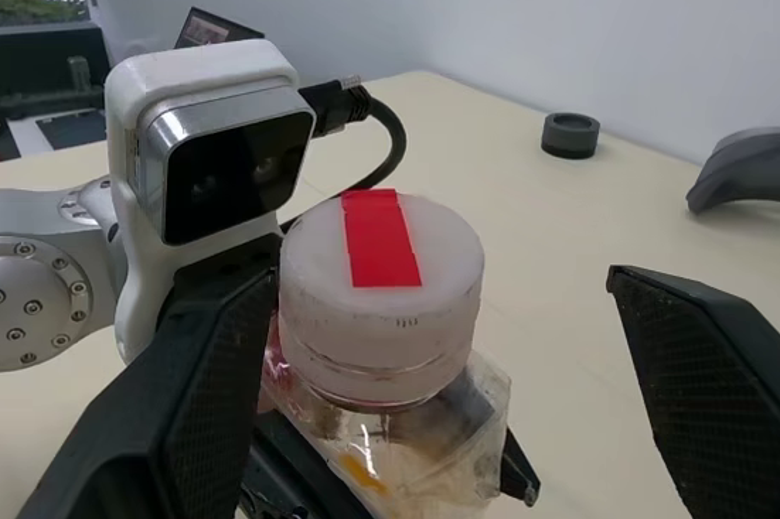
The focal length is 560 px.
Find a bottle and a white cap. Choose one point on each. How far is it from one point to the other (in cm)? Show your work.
Bottle: at (374, 371), depth ≈ 10.3 cm
White cap: at (364, 344), depth ≈ 10.0 cm
Gap in the image plane ≈ 0.6 cm
Depth gap = 10.3 - 10.0 = 0.3 cm
Distance = √(gap in the image plane² + depth gap²) = √(0.6² + 0.3²) = 0.7 cm
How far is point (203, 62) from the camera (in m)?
0.136
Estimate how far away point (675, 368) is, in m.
0.081
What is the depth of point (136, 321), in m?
0.168
